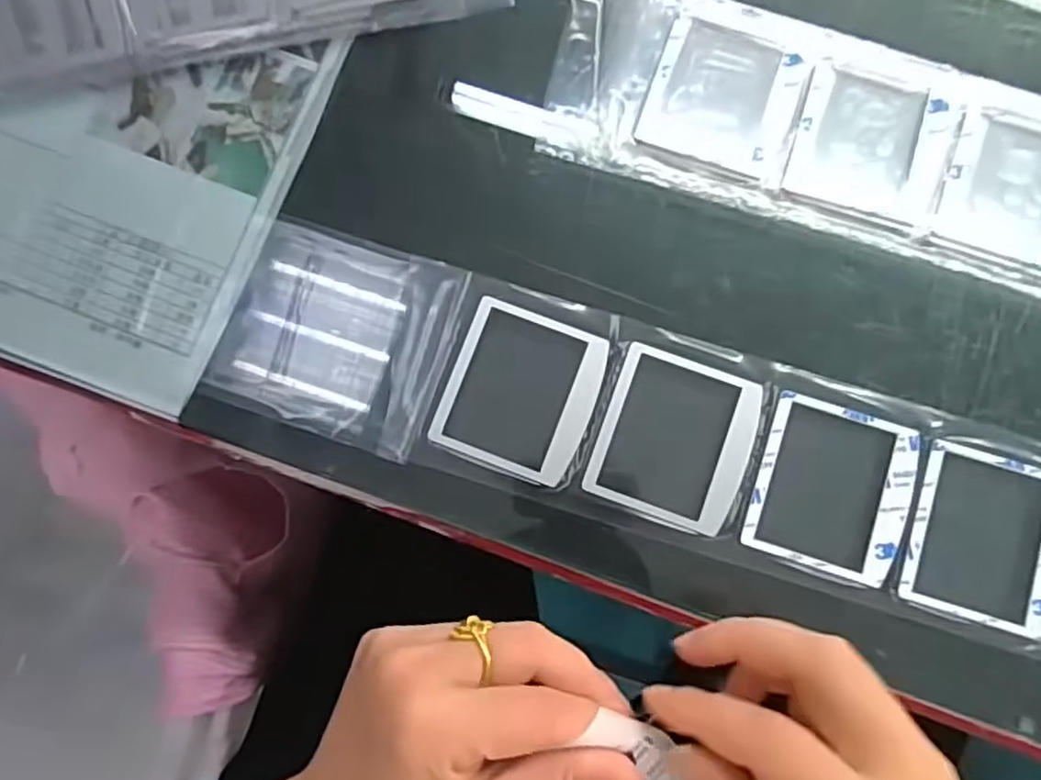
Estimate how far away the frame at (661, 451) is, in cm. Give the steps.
Opposite edges: (702, 363), (648, 520)
True size ≈ 6.9 cm
Size in the image = √((702 − 648)² + (520 − 363)²) = 166 px
Focal length ≈ 720 px
Distance = focal length × true size / size in the image = 720 × 6.9 / 166 = 29.9 cm
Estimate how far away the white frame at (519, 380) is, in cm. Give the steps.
Opposite edges: (549, 317), (492, 469)
True size ≈ 6.8 cm
Size in the image = √((549 − 492)² + (469 − 317)²) = 162 px
Distance = focal length × true size / size in the image = 720 × 6.8 / 162 = 30.2 cm
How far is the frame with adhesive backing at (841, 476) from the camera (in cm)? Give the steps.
Opposite edges: (859, 411), (812, 570)
True size ≈ 6.7 cm
Size in the image = √((859 − 812)² + (570 − 411)²) = 166 px
Distance = focal length × true size / size in the image = 720 × 6.7 / 166 = 29.1 cm
